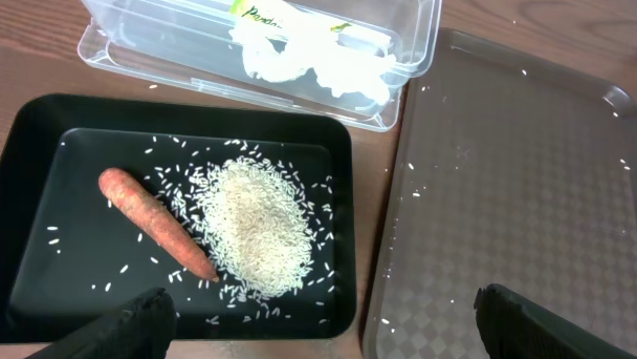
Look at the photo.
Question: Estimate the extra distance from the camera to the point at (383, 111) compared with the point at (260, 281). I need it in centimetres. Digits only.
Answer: 7.8

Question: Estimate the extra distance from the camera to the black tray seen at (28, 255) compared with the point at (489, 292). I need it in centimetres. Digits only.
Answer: 17.8

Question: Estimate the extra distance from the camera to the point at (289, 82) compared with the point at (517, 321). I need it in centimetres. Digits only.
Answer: 25.8

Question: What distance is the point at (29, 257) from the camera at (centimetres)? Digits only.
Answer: 26.7

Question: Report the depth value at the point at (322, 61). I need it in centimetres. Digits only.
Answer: 28.8

